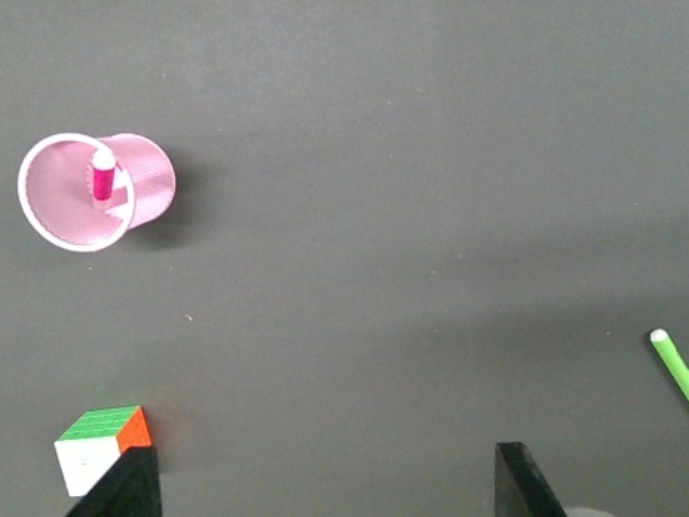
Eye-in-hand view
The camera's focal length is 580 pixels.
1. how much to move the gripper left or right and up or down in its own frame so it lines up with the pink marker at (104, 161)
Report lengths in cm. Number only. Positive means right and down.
-17.8, -11.4
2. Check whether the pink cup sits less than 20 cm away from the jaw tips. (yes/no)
no
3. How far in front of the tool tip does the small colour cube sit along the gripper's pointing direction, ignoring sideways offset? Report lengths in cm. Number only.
36.1
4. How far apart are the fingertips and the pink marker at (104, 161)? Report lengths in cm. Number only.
33.4
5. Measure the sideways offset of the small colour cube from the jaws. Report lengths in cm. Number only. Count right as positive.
-23.4
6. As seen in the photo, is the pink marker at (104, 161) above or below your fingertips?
above
